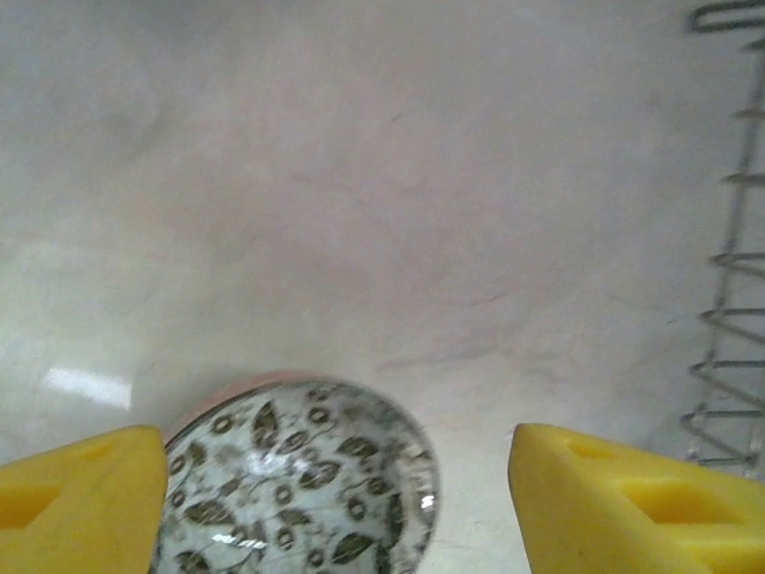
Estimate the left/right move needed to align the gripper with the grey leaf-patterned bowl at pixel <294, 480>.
Approximately 1.8 cm to the left.
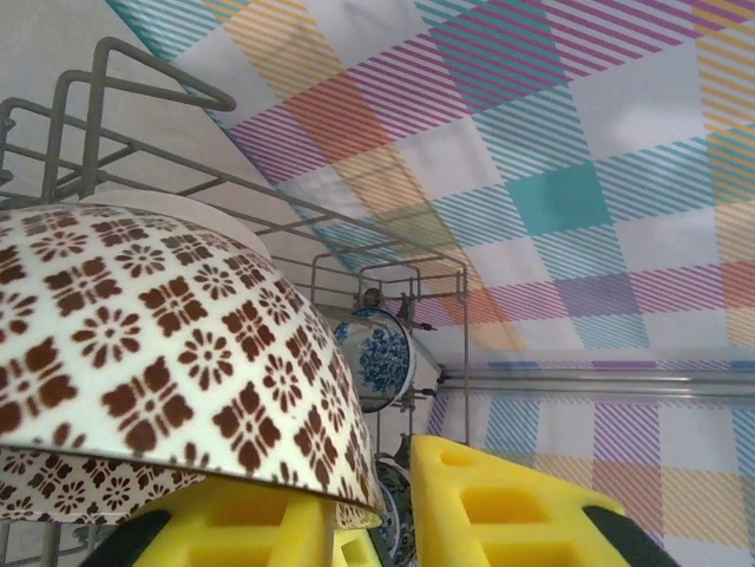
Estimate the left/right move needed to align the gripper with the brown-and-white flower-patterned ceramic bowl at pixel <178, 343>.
Approximately 2.7 cm to the left.
